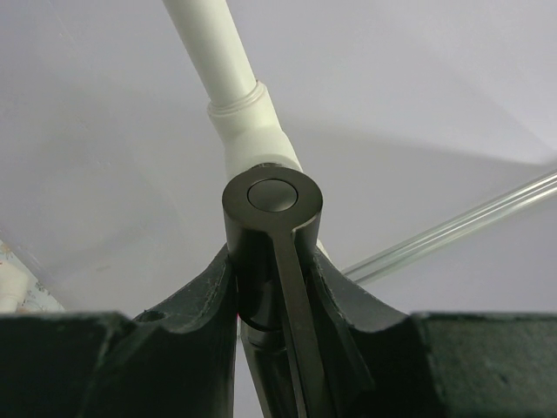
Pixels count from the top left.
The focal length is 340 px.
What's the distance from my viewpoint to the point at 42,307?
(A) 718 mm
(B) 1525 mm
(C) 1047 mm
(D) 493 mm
(D) 493 mm
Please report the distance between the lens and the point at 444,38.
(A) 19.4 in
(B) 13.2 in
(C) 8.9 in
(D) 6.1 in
(A) 19.4 in
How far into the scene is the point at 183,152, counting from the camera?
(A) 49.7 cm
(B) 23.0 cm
(A) 49.7 cm
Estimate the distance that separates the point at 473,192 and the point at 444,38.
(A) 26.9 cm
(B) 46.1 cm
(A) 26.9 cm
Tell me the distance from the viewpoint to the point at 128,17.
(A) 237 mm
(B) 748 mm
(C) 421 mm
(C) 421 mm
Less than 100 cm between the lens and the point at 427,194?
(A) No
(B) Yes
(B) Yes
